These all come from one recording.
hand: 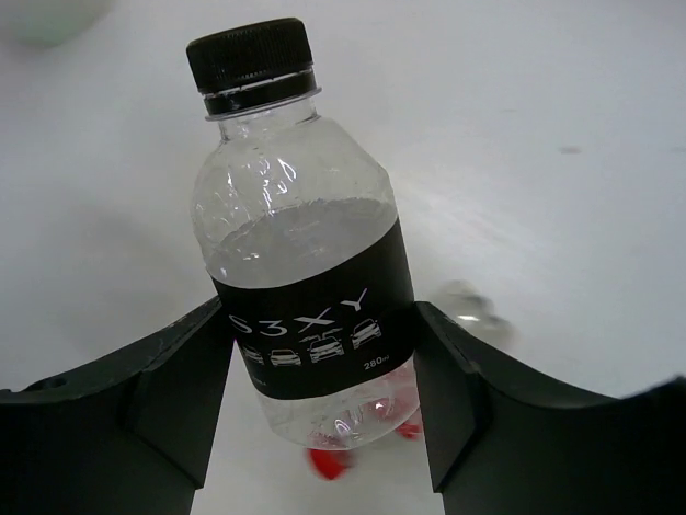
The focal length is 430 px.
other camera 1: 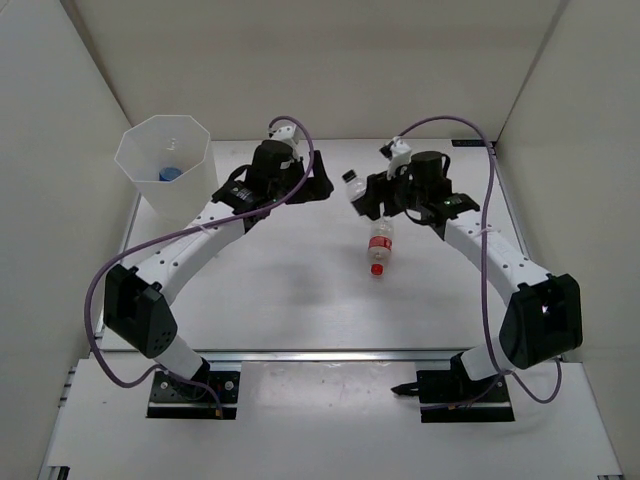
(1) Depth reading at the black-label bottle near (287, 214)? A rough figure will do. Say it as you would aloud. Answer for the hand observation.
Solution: One hundred twenty-three millimetres
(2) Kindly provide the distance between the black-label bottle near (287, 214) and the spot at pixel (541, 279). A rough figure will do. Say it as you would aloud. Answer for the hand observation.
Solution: Two hundred fifty-two millimetres
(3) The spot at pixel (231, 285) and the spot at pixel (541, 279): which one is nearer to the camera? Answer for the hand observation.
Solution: The spot at pixel (231, 285)
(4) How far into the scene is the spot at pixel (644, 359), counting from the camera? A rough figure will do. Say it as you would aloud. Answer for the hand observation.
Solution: Two hundred ninety-three millimetres
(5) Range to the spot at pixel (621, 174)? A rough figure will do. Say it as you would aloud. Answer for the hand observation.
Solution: Three hundred fifteen millimetres
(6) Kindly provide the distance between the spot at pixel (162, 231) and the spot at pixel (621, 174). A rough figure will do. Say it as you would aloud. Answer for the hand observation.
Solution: Three hundred seventy-six millimetres
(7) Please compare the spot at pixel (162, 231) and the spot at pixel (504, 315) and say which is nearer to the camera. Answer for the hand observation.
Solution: The spot at pixel (504, 315)
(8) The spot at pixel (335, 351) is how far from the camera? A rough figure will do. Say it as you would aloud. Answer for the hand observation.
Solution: One hundred thirty-three millimetres
